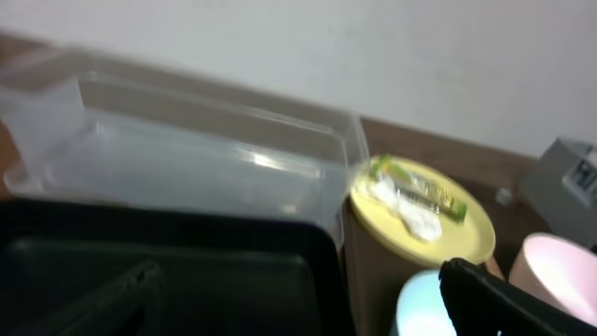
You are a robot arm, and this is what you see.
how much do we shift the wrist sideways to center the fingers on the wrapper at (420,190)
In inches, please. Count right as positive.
6.4

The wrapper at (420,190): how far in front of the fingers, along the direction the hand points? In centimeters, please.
28.6

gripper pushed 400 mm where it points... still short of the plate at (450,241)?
no

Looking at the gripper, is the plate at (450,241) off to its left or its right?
right

